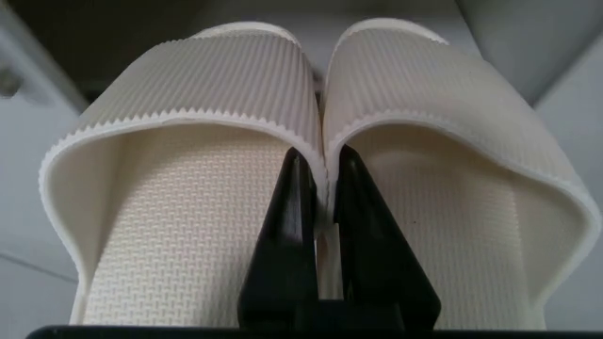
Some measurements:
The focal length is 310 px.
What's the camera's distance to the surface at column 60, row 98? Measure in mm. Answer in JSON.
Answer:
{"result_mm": 260}
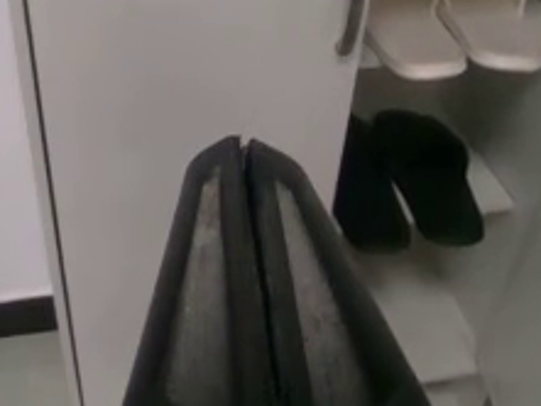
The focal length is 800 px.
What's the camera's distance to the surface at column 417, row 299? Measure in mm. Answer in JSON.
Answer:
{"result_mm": 1073}
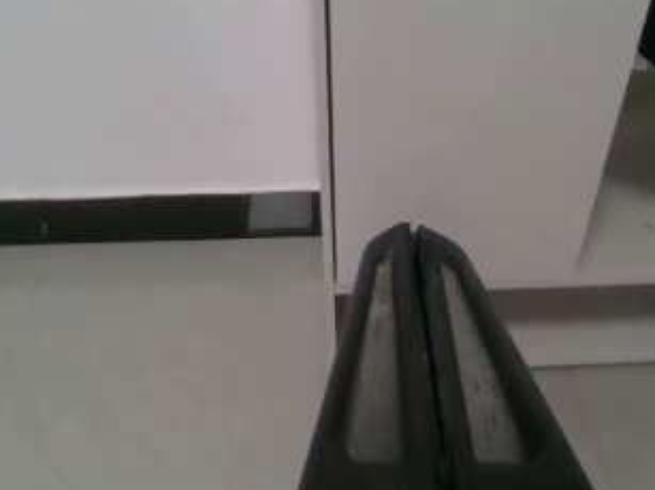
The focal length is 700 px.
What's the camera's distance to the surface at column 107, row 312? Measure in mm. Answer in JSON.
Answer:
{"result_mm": 893}
